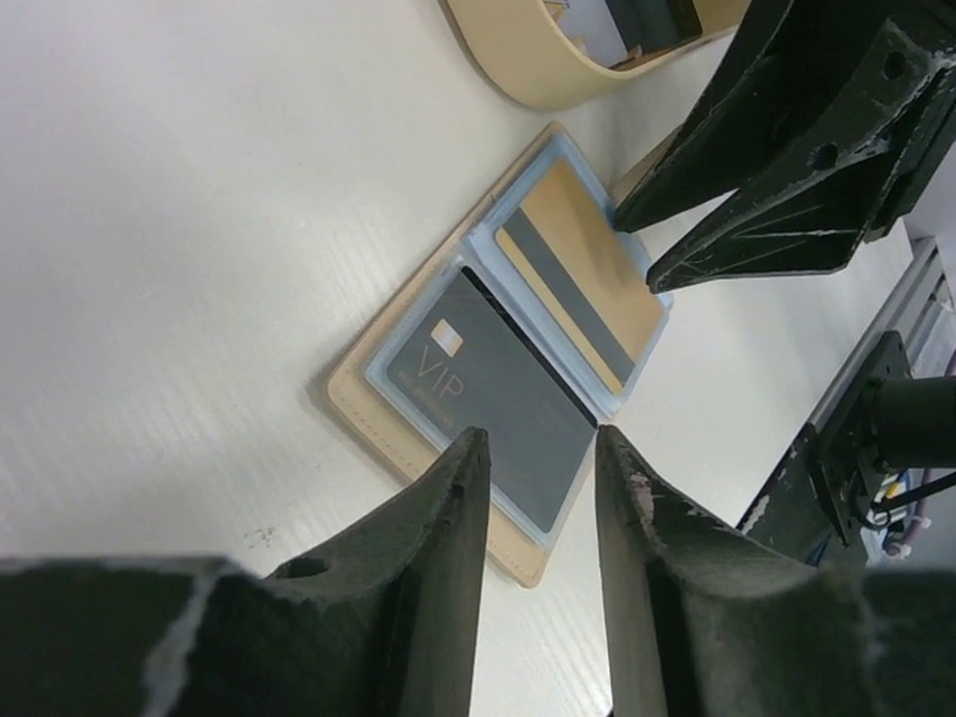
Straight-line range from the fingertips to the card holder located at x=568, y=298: 4 in.
